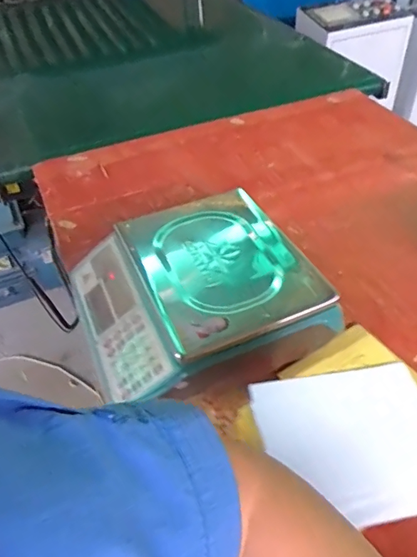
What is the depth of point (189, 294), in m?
0.60
